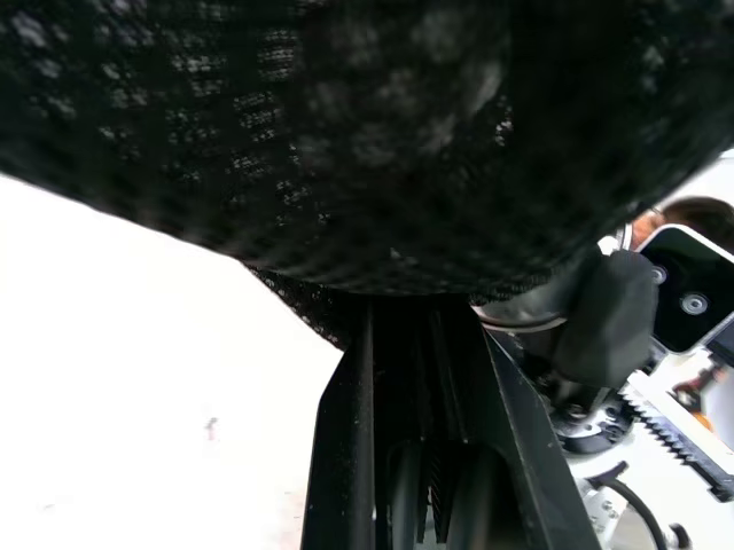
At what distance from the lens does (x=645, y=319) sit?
12.4 cm

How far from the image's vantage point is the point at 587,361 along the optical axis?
0.447 ft

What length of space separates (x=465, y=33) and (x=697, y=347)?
162 mm

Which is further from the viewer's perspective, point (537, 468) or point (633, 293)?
point (633, 293)

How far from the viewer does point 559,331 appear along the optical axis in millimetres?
148

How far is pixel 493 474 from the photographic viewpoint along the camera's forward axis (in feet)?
0.189

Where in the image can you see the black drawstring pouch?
(379, 138)

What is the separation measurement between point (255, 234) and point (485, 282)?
0.113 ft

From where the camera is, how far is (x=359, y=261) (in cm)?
6.3

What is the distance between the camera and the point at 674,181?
0.059 metres

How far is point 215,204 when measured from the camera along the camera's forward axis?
5.9 cm

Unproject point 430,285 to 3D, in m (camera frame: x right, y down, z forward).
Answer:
(0.009, 0.002, 0.067)

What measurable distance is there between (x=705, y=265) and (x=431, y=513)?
15.2cm

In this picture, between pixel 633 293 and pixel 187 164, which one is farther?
pixel 633 293

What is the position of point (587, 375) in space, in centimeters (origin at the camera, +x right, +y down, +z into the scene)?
(6.7, 3.1, 13.9)

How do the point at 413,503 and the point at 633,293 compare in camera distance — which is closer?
the point at 413,503

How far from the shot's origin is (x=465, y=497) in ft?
0.196

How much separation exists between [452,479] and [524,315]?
9.8cm
